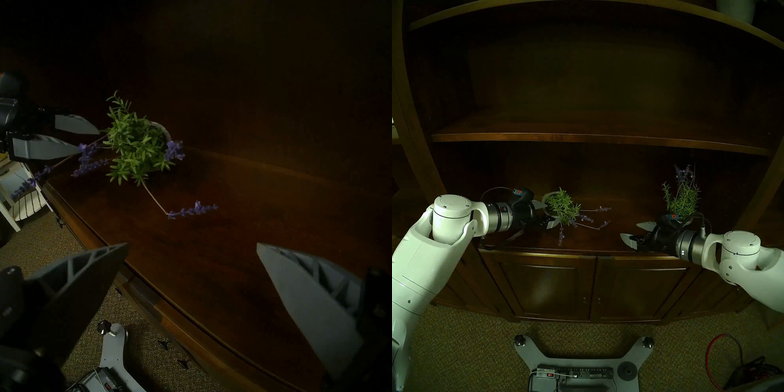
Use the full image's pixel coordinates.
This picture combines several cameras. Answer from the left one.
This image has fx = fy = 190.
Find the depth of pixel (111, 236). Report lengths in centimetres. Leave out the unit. 27
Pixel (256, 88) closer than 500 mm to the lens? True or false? True
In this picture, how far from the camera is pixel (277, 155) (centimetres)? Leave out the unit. 33
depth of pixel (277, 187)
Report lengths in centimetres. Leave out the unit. 30
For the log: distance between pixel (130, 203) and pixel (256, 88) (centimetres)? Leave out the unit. 28
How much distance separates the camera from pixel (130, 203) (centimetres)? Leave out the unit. 32
